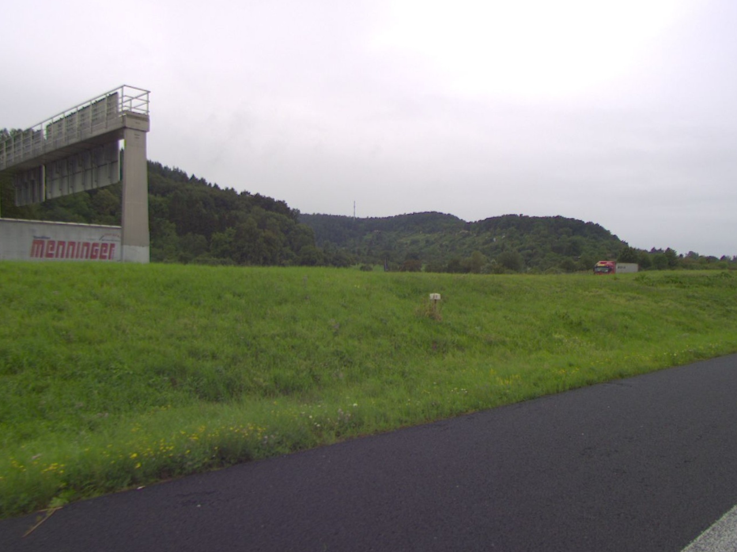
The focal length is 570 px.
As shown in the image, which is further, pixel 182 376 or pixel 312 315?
pixel 312 315

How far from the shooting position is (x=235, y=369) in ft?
29.8

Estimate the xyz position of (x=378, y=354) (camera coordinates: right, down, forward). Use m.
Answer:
(0.18, 1.49, 11.22)

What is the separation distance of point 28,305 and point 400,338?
7304mm

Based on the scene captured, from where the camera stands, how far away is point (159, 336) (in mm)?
9477

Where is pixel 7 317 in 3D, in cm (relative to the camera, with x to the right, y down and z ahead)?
(-584, 64, 880)

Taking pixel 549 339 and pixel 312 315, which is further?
pixel 549 339

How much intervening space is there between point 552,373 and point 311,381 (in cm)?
411

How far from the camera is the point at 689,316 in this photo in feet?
81.1

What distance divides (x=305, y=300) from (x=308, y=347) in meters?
3.77

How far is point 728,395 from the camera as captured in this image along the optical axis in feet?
28.7

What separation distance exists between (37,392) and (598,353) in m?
12.0

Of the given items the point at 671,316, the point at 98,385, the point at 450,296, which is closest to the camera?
the point at 98,385

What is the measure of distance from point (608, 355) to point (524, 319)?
4069 millimetres

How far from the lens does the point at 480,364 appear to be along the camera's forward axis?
38.8ft

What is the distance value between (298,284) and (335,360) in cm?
587

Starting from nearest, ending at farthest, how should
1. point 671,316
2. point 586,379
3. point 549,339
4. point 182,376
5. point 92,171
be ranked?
point 182,376 → point 586,379 → point 549,339 → point 671,316 → point 92,171

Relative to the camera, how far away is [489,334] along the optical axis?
46.8ft

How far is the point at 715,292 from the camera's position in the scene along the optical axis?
34756 mm

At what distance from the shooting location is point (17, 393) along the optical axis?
6819 mm

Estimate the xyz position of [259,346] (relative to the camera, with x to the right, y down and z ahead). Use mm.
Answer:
(-1954, 1207, 10096)

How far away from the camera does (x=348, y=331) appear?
1204 cm

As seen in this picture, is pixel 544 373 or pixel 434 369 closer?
pixel 544 373
